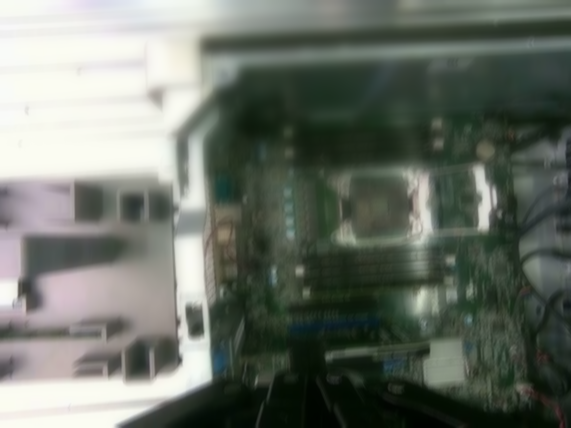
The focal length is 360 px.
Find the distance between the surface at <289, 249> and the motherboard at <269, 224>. 3 centimeters
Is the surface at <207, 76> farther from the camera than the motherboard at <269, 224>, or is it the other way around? The motherboard at <269, 224>
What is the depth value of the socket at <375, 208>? 36 centimeters
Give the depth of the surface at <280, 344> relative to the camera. 35 centimeters
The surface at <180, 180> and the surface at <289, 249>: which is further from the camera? The surface at <289, 249>
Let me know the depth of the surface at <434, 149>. 35 centimeters
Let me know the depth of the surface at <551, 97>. 33 centimeters
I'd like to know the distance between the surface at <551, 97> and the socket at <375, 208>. 20 centimeters
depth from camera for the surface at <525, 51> 22 centimeters
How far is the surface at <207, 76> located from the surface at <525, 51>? 20 centimeters
